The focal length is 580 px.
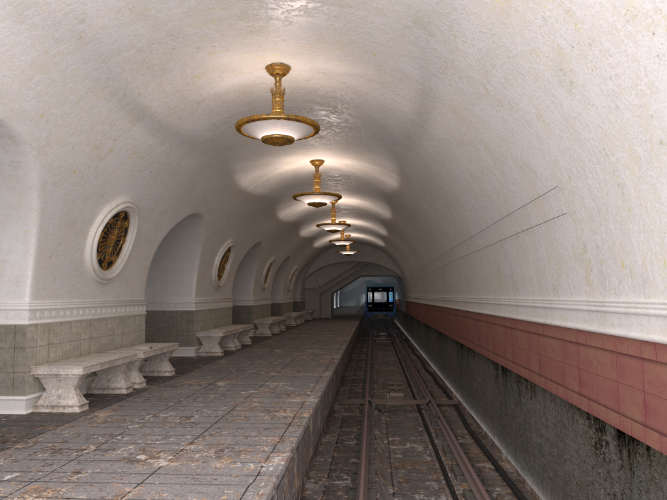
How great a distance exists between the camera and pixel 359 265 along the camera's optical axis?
3243 cm

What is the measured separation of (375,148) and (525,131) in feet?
16.5

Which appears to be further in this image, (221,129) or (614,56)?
(221,129)

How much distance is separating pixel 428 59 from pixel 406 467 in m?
5.53

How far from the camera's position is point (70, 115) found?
233 inches

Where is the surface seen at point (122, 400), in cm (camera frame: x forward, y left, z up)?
(713, 261, -185)

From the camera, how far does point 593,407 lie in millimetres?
4653

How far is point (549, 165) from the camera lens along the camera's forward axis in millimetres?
4890

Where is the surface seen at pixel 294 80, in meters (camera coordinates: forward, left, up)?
(7.36, 0.50, 2.16)

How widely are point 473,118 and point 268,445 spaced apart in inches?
147

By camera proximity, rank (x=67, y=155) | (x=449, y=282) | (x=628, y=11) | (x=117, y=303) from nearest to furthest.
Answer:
1. (x=628, y=11)
2. (x=67, y=155)
3. (x=117, y=303)
4. (x=449, y=282)

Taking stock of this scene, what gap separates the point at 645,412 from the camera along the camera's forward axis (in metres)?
3.77

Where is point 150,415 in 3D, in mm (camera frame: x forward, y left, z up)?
(6187, 1964, -1776)

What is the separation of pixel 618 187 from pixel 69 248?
20.2 feet

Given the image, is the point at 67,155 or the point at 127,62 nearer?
the point at 127,62

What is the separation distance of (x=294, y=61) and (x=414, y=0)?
2.39 metres

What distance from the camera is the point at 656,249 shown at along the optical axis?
3522 mm

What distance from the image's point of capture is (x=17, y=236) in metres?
6.41

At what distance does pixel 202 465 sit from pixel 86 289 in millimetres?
4220

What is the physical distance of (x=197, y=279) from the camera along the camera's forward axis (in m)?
12.5

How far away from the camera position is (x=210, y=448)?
4827 millimetres

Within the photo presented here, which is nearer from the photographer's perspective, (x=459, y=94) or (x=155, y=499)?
(x=155, y=499)

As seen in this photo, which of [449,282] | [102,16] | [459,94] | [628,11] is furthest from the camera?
[449,282]
